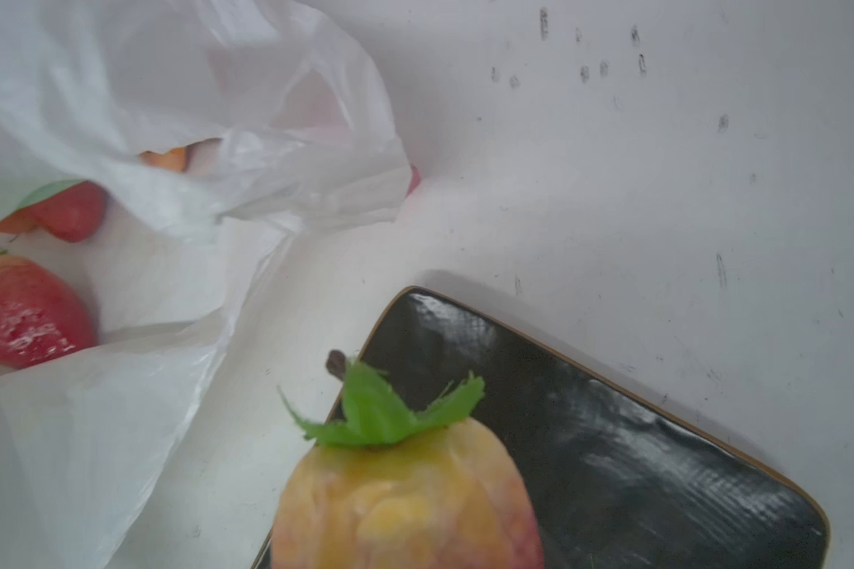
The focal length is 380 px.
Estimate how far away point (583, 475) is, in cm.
16.4
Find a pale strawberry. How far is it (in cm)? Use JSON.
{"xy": [407, 536], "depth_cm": 5.8}
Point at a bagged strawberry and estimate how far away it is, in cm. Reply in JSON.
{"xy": [19, 309], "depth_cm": 22.0}
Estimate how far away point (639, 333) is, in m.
0.18
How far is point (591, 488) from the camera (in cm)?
16.2
